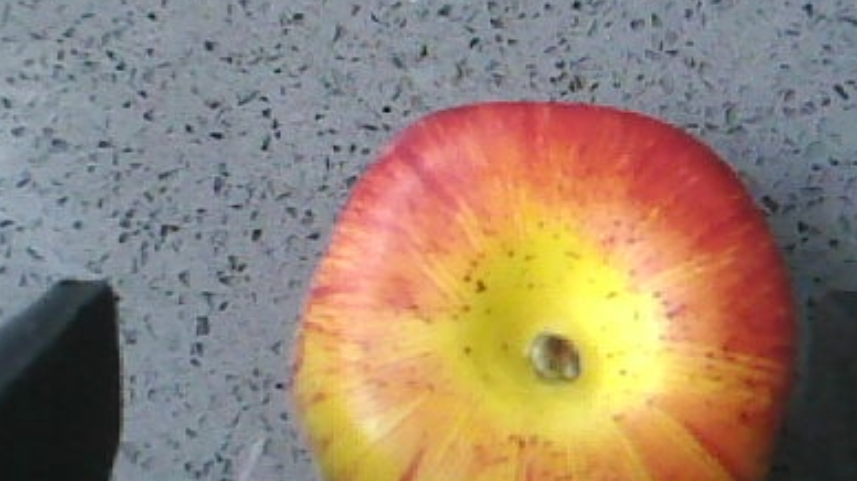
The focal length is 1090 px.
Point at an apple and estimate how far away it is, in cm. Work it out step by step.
Pixel: (573, 449)
Edges: (305, 306), (787, 396)
Apparent size = √((787 - 305)² + (396 - 306)²) = 490 px
True size ≈ 5.9 cm
Distance = focal length · true size / apparent size = 1090 · 5.9 / 490 = 13.1 cm
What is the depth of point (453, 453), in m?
0.123
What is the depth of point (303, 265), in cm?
19.6
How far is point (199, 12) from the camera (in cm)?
21.0
